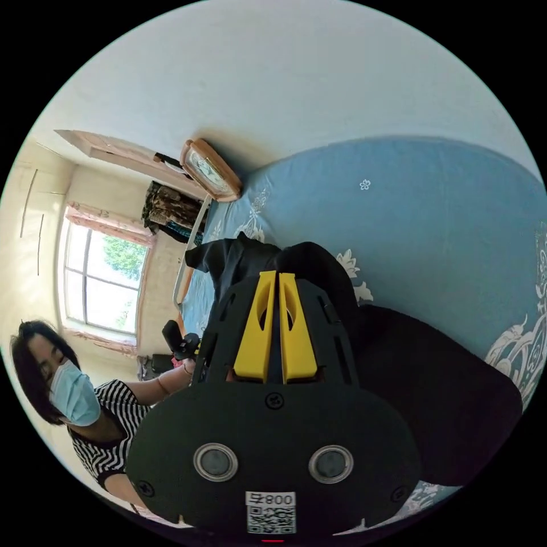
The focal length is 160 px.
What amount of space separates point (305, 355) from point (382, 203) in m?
0.264

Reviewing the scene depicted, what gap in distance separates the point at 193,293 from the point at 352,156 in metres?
0.881

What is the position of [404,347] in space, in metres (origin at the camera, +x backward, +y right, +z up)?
(-0.135, 0.143, -0.077)

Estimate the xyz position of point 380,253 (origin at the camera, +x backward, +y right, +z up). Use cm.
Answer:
(-20.0, 14.9, 3.5)

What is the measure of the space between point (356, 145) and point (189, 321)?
975mm

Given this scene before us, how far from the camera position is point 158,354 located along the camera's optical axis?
2.792 meters

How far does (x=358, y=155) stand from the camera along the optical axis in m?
0.245

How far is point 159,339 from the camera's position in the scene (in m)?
2.738

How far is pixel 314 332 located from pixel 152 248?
3.132 m

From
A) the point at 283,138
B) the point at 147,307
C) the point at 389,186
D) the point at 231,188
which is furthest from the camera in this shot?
the point at 147,307

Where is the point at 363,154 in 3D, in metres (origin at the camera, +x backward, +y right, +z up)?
(-0.235, 0.174, 0.247)

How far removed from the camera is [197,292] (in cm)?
74.9

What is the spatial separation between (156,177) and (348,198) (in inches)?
79.64

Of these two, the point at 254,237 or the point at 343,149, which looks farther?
the point at 254,237

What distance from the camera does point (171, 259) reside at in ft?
8.256

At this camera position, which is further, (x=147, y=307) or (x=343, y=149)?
(x=147, y=307)

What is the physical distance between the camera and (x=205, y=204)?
0.843 m

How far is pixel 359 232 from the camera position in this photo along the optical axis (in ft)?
0.762

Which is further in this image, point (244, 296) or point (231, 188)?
point (231, 188)

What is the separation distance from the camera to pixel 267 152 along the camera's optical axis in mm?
443

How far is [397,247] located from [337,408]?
8.76 inches

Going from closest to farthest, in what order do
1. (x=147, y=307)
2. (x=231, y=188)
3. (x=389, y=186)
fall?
(x=389, y=186)
(x=231, y=188)
(x=147, y=307)

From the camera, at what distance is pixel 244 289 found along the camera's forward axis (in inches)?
3.87
